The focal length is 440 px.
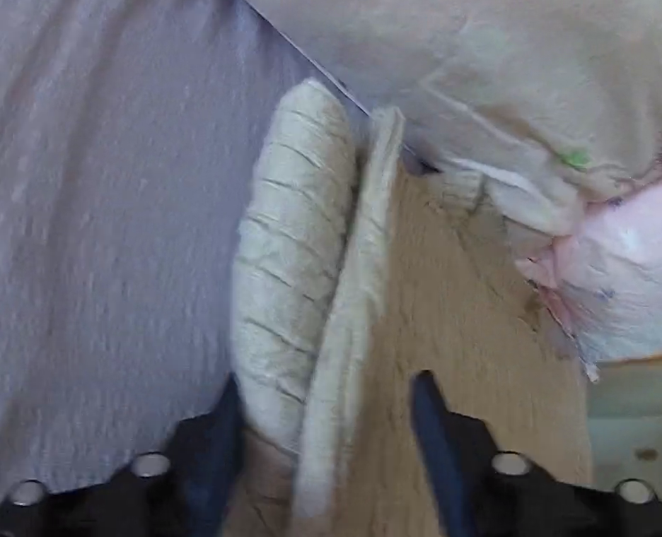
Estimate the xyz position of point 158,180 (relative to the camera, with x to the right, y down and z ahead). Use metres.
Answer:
(-0.050, -0.026, 0.117)

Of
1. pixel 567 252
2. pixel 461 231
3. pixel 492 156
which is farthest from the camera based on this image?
pixel 567 252

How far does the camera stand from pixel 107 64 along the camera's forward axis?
0.346 feet

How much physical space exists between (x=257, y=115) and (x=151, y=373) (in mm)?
97

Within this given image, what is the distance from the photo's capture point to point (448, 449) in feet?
0.275

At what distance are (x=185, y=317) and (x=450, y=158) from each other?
15.7 cm

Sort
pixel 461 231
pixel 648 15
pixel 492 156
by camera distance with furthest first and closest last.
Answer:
1. pixel 461 231
2. pixel 492 156
3. pixel 648 15

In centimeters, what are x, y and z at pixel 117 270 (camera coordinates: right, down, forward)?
(-5.6, 0.0, 10.5)

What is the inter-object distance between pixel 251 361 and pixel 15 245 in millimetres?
67

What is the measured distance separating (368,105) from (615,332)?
0.424m

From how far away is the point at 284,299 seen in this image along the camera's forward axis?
115 mm

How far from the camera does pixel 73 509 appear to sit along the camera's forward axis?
61 millimetres

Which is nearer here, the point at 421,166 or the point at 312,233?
the point at 312,233

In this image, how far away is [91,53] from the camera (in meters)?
0.101

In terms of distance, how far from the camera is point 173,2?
0.124 metres

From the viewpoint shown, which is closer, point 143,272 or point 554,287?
point 143,272

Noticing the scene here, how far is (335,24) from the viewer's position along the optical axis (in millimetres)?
144

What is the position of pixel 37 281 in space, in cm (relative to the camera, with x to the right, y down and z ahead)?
(-7.1, 0.2, 8.7)

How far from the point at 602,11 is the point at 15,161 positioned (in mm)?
203

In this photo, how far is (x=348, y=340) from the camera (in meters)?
0.120

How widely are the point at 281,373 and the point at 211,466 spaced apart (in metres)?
0.037

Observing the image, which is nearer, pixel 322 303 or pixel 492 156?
pixel 322 303

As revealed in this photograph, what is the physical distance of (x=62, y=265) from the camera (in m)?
0.093
